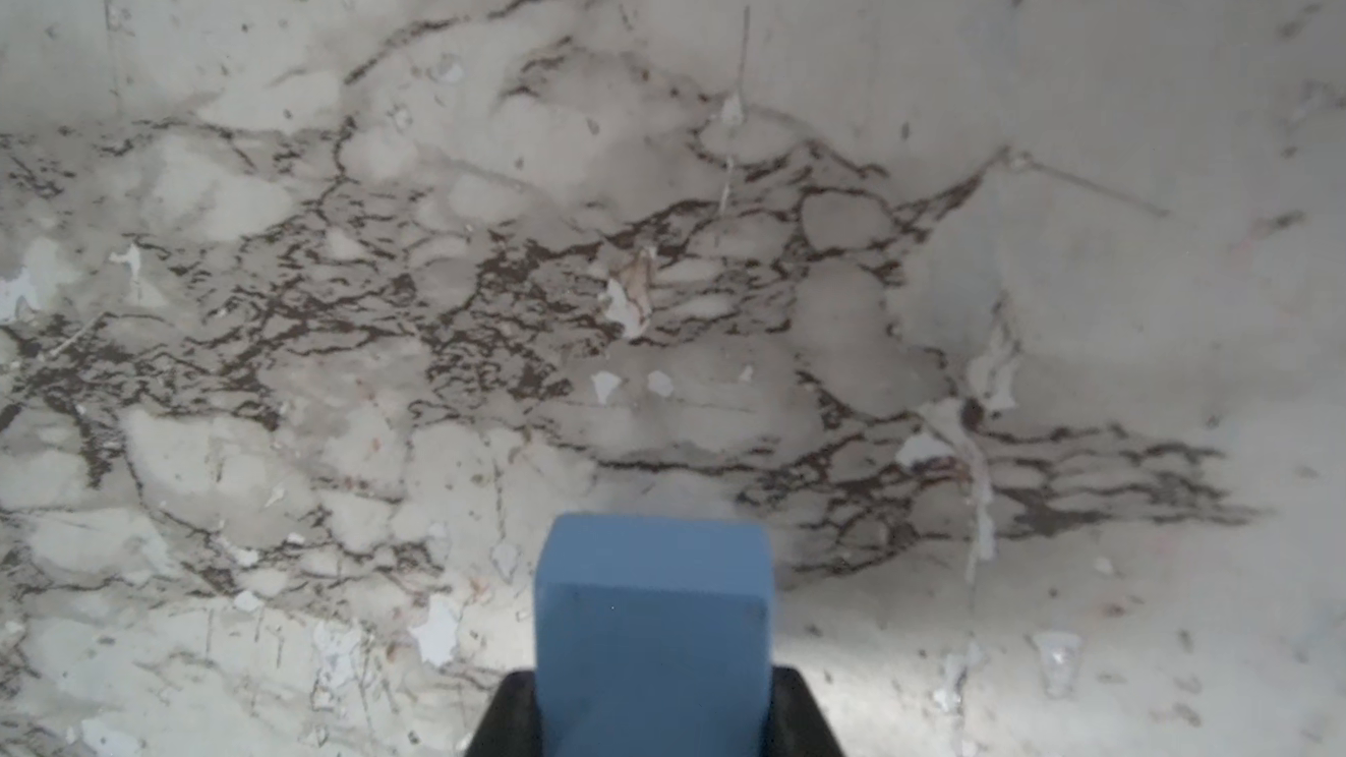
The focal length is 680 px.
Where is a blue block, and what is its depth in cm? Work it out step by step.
Location: (652, 594)
Edge pixels: (542, 727), (763, 727)
Size in pixels = 763 − 542 = 221 px
True size ≈ 2.8 cm
Depth = focal length × true size / size in pixels = 680 × 2.8 / 221 = 8.6 cm
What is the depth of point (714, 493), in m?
0.109
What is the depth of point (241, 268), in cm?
11.9
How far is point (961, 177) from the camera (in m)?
0.096
